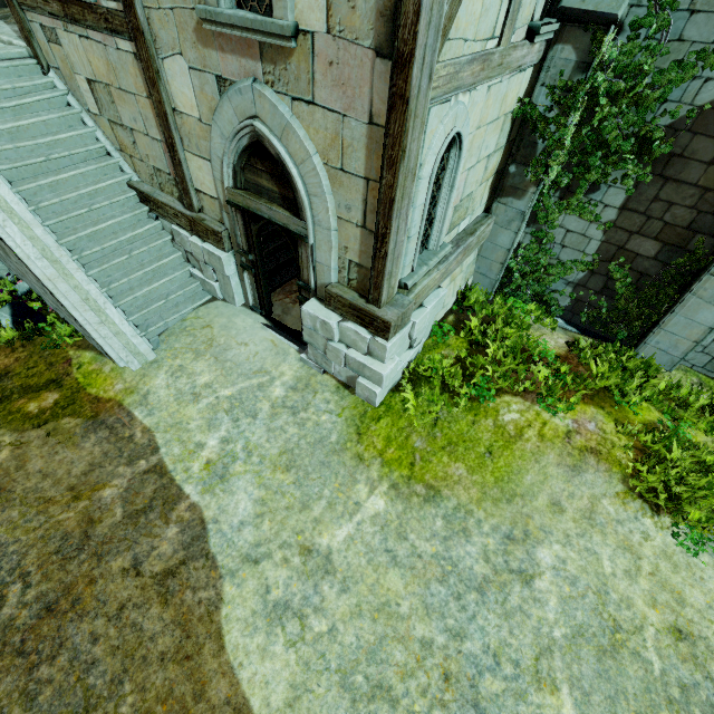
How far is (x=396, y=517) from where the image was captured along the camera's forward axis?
5211mm

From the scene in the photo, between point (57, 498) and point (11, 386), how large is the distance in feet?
8.64

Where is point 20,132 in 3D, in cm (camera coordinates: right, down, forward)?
(-628, -419, 666)

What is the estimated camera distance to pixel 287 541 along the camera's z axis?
16.1 feet

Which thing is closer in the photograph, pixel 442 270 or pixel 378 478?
pixel 378 478

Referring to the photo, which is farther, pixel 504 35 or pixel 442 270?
pixel 442 270

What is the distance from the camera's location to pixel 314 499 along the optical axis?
5.32m

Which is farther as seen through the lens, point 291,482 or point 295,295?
point 295,295

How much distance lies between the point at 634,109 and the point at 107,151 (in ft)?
32.3

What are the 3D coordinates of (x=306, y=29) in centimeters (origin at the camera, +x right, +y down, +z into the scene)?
(-51, -332, 362)

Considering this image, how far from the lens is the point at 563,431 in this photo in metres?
5.97

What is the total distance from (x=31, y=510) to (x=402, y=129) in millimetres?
6821

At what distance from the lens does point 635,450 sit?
19.0 ft

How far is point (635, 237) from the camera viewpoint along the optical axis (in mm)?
6582

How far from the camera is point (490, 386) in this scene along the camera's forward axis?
21.0 ft

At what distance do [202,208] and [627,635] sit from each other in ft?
30.0

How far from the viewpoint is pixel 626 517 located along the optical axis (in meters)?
5.23

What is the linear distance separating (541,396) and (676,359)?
287cm

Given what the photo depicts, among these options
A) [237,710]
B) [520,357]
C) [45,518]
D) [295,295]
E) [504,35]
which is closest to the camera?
[237,710]

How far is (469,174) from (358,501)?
5.43 meters

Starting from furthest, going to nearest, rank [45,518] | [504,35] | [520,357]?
[520,357]
[45,518]
[504,35]

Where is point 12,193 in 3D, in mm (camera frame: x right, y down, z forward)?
(-6007, -2852, 6230)

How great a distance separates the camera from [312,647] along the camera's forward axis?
4.19m
